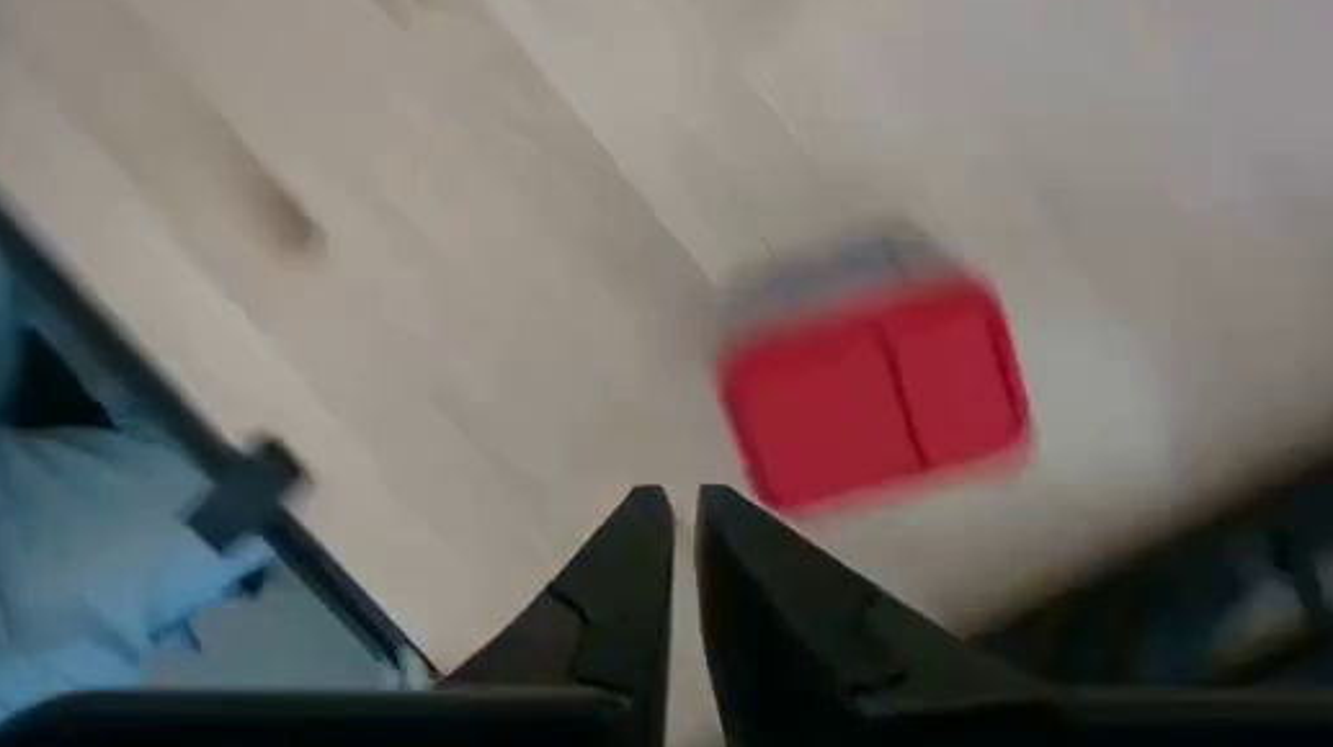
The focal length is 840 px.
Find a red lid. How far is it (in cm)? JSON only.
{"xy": [870, 392], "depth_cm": 18.6}
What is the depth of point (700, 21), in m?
0.251
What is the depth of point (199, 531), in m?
0.326
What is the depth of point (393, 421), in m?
0.310
